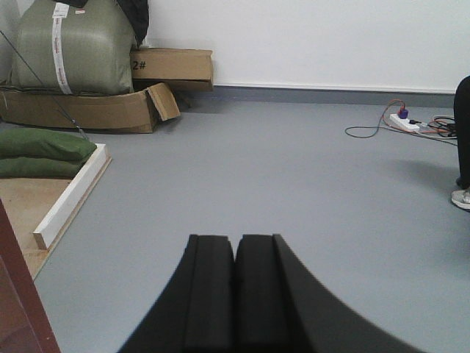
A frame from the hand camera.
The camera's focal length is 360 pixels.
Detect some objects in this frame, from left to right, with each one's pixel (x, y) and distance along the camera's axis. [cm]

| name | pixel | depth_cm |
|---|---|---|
| green sandbag | [14, 142] | 166.9 |
| green sandbag | [24, 167] | 169.0 |
| wooden tray | [40, 212] | 151.2 |
| green sandbag | [98, 38] | 194.5 |
| cardboard box | [139, 112] | 208.5 |
| cardboard box | [192, 70] | 222.8 |
| white power strip | [405, 124] | 226.7 |
| black cable | [445, 126] | 226.6 |

